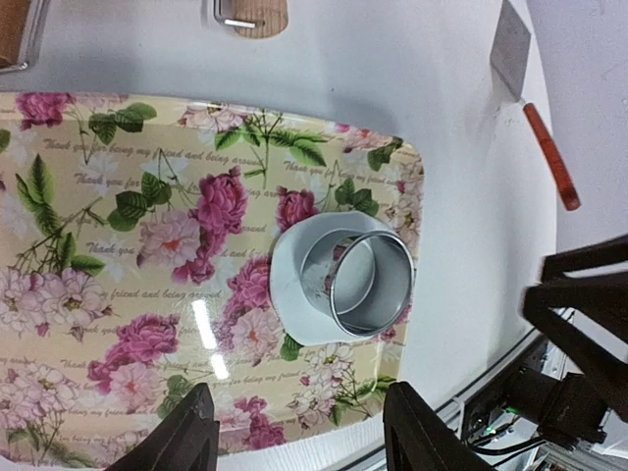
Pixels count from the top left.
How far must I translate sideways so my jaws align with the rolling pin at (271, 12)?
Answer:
left by 1.9 cm
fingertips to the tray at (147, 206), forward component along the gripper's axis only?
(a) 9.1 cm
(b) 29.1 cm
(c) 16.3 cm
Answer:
a
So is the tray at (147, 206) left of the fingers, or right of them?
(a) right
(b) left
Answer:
b
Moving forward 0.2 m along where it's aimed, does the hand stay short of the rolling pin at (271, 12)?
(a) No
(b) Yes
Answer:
a
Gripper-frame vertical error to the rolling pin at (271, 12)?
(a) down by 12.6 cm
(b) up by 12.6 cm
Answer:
b
